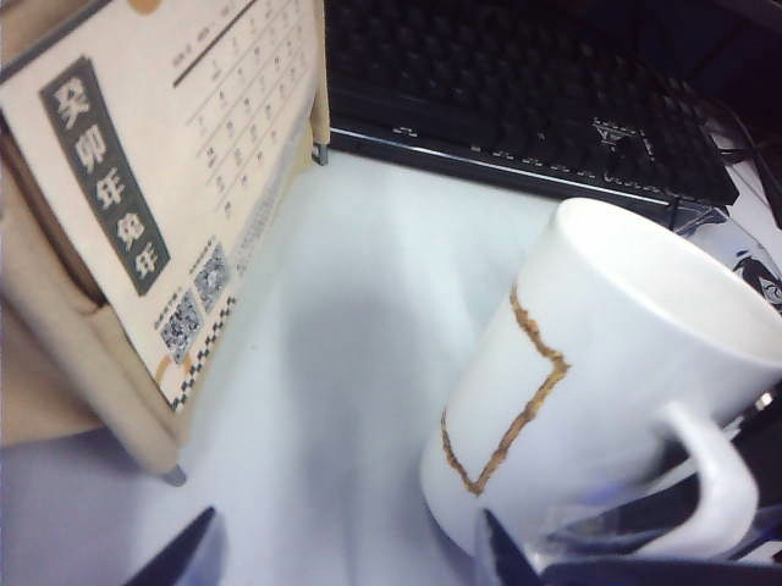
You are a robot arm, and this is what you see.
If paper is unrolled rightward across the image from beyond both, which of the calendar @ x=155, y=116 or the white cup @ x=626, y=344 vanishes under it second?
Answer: the white cup
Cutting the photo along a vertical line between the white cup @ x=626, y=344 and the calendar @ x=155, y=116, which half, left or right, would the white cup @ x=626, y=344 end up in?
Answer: right
